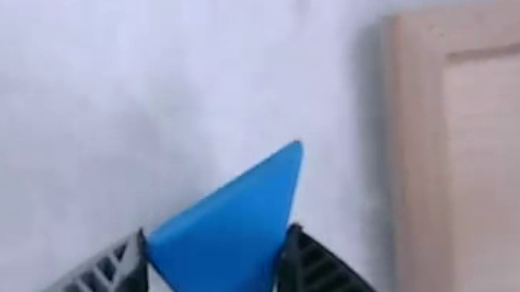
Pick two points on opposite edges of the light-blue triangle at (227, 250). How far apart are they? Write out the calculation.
Actual size: about 2.3 cm
Edges: (150, 233), (276, 262)
Size in pixels = sqrt((276 - 150)^2 + (262 - 233)^2) = 129 px
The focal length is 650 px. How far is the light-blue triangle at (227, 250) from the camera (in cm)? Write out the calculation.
Depth = focal length * actual size / size in pixels = 650 * 2.3 / 129 = 11.6 cm
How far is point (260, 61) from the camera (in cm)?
13.7
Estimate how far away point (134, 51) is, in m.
0.14
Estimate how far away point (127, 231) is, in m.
0.14
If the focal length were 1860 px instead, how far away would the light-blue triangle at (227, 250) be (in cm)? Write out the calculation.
Depth = focal length * actual size / size in pixels = 1860 * 2.3 / 129 = 33.2 cm
